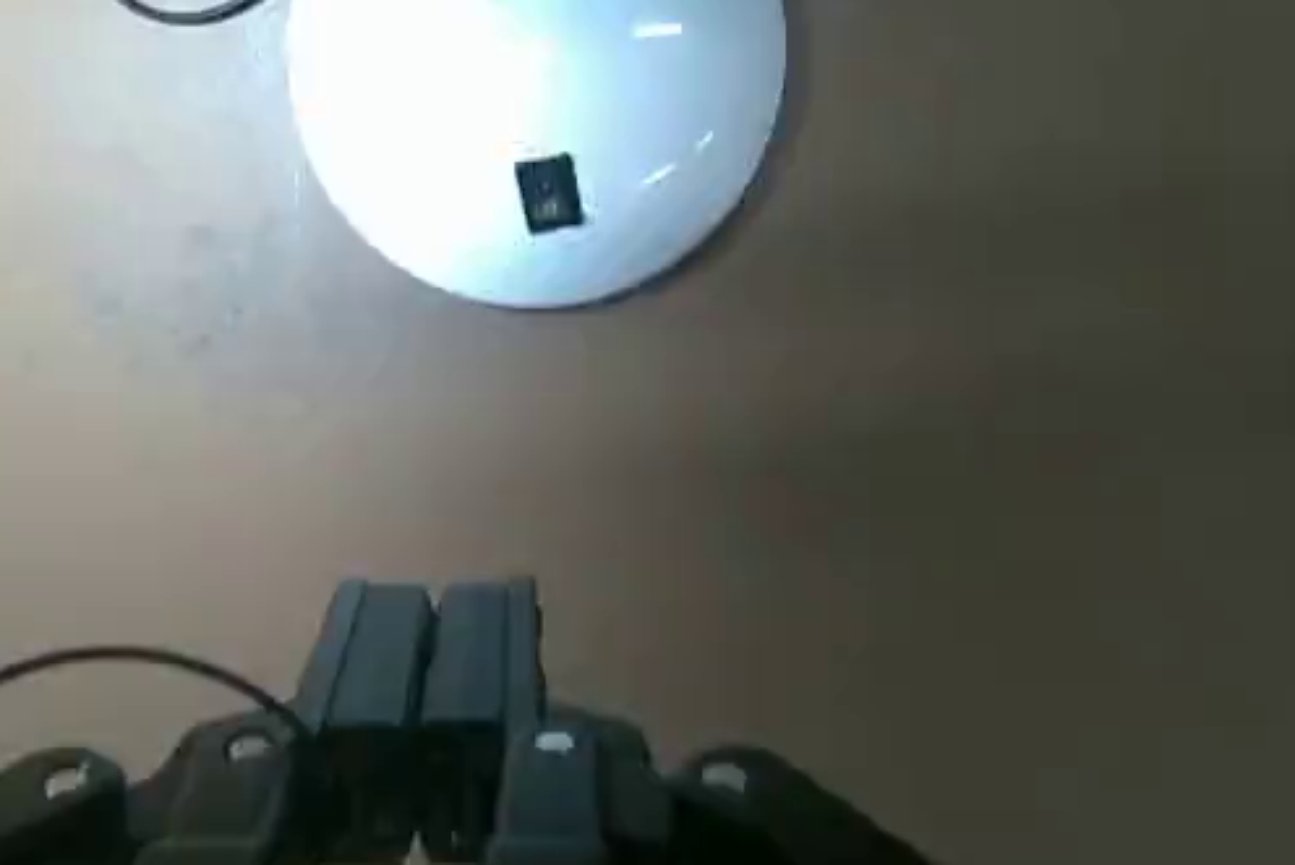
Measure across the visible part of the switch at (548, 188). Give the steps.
Real span: about 2.0 cm
Endpoints: (542, 158), (556, 227)
Apparent span = sqrt((556 - 542)^2 + (227 - 158)^2) = 70 px
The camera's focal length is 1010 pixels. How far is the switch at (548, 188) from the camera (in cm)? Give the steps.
Distance = focal length * real span / apparent span = 1010 * 2.0 / 70 = 28.9 cm
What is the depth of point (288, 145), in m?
0.30
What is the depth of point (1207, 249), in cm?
27.8
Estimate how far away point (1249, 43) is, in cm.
26.9
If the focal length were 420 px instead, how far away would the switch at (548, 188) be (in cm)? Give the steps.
Distance = focal length * real span / apparent span = 420 * 2.0 / 70 = 12.0 cm
